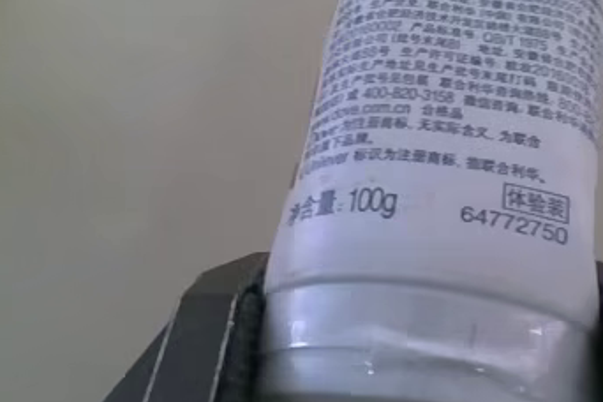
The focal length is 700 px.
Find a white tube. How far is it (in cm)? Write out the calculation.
Location: (466, 113)
Edges: (305, 139), (596, 149)
Span in the image = √((596 - 305)² + (149 - 139)²) = 291 px
Real span ≈ 3.6 cm
Depth = focal length · real span / span in the image = 700 · 3.6 / 291 = 8.7 cm
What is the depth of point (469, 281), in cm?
7.3
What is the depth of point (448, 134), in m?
0.081
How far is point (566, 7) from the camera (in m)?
0.096
